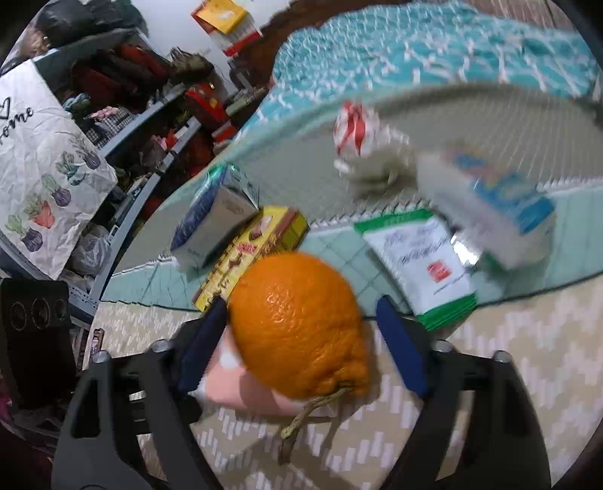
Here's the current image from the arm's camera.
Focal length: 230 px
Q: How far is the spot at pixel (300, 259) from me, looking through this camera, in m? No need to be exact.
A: 0.12 metres
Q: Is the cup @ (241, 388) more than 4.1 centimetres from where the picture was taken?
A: Yes
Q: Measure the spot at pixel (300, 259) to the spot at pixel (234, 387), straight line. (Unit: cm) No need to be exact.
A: 8 centimetres
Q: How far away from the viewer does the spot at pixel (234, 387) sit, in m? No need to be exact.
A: 0.10 metres
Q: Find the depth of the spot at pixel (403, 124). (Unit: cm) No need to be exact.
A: 25 centimetres
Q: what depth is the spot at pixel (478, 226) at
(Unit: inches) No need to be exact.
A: 4 inches
